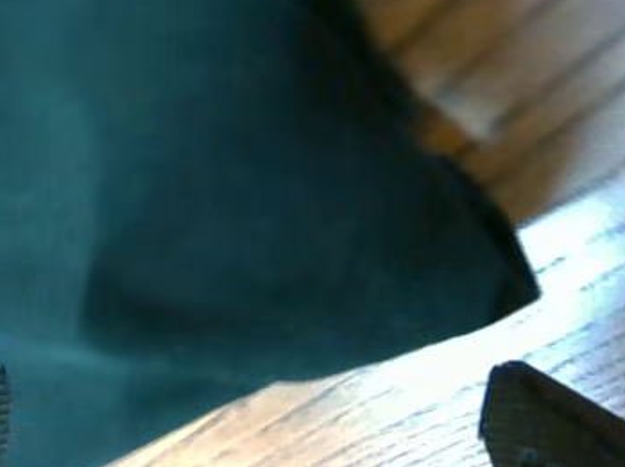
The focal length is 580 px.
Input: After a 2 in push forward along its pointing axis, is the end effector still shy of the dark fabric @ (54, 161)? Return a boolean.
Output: False
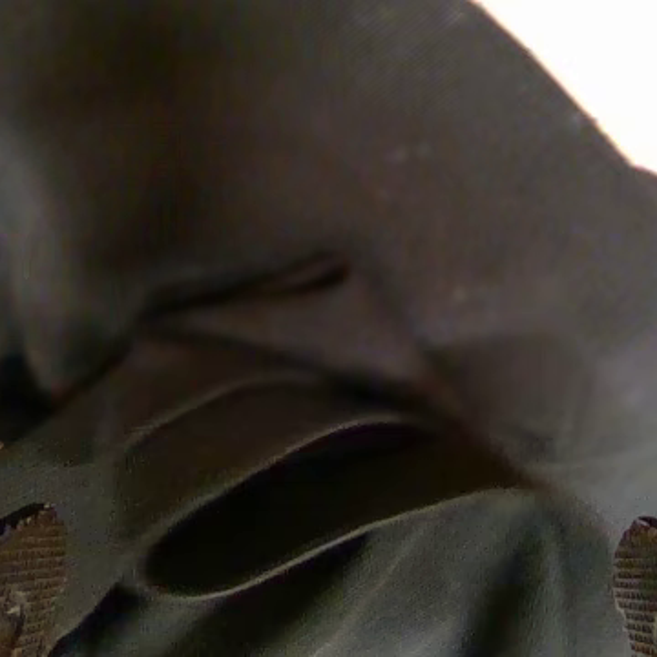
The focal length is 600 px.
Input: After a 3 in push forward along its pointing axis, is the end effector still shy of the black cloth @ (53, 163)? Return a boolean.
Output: False
